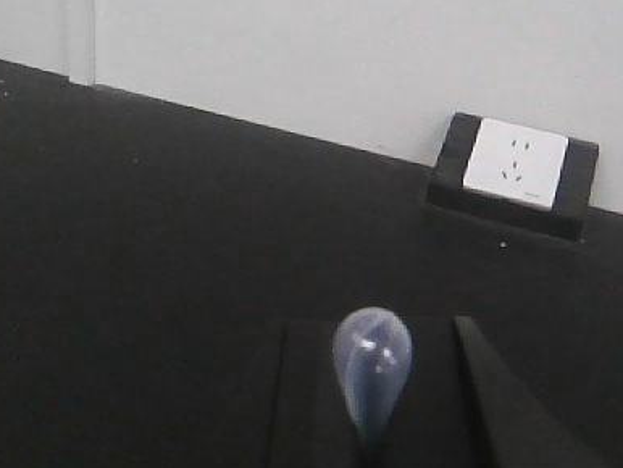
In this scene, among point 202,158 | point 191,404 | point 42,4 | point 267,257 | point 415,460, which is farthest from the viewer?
point 42,4

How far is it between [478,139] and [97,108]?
40.4 centimetres

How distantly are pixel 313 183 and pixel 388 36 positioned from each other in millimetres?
166

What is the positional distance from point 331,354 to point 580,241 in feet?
2.141

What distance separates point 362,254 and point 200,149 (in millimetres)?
233

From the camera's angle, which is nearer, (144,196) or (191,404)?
(191,404)

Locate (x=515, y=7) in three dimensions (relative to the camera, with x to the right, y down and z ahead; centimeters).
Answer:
(19.1, -21.2, 71.8)

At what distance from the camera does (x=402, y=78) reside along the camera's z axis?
787mm

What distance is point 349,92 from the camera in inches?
32.09

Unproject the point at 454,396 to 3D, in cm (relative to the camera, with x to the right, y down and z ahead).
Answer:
(1.8, 2.1, 10.2)

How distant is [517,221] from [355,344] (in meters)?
0.641

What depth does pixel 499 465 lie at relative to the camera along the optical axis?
3.24 inches

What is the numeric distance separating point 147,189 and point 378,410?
63.1 centimetres

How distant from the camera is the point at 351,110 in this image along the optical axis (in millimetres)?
824

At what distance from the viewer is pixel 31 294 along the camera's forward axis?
1.843 ft

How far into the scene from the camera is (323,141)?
2.778ft

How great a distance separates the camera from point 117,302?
562mm

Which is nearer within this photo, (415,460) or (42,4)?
(415,460)

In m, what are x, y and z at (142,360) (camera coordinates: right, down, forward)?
(-0.104, 0.078, 0.514)

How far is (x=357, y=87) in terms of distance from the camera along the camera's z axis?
0.810 m

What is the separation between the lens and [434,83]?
77.8cm

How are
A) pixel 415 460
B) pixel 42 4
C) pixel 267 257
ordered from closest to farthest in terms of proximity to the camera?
pixel 415 460 < pixel 267 257 < pixel 42 4
